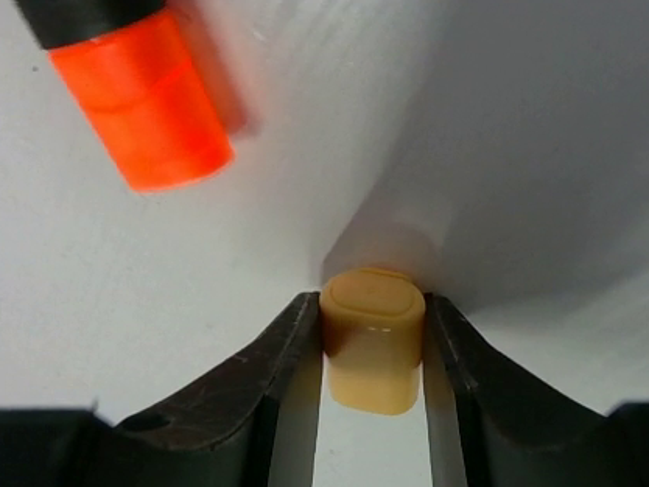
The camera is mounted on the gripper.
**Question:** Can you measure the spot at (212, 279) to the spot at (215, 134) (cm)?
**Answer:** ~5.6 cm.

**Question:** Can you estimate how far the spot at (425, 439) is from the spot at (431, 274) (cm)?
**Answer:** ~7.1 cm.

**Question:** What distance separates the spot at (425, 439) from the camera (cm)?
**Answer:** ~19.0 cm.

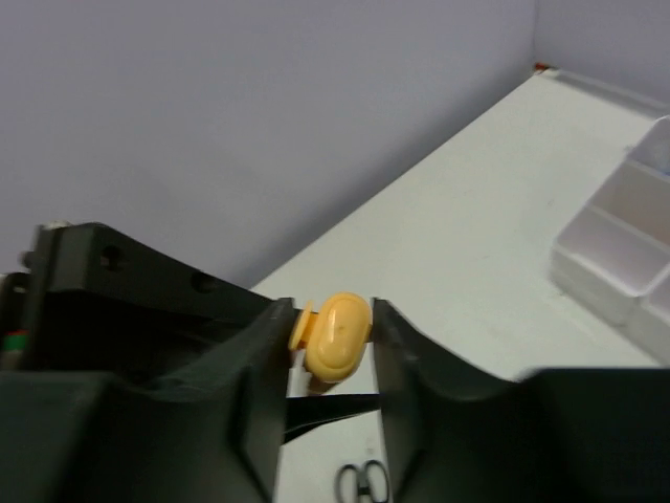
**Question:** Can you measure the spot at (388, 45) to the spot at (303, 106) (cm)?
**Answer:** ~14.0 cm.

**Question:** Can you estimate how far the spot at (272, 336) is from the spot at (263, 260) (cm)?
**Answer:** ~54.5 cm.

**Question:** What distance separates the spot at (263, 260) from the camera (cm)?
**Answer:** ~64.4 cm.

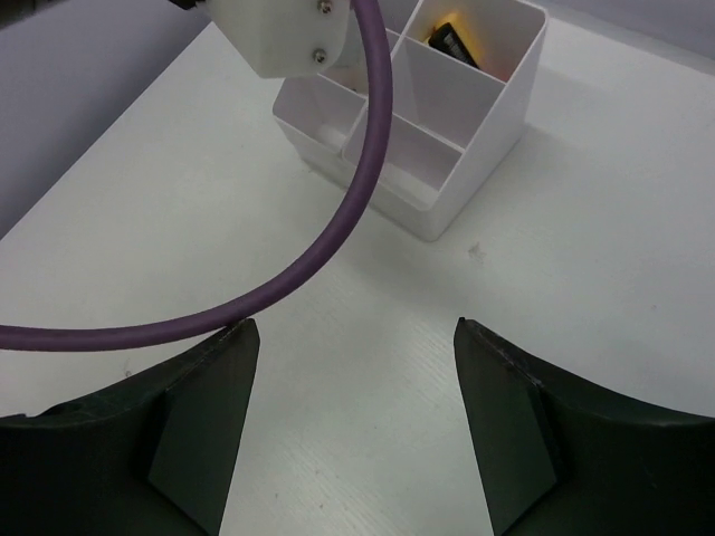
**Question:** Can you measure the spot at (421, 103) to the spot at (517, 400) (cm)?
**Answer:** ~36.3 cm.

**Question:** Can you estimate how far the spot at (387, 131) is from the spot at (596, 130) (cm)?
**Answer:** ~35.9 cm.

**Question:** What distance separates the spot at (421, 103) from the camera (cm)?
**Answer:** ~40.4 cm.

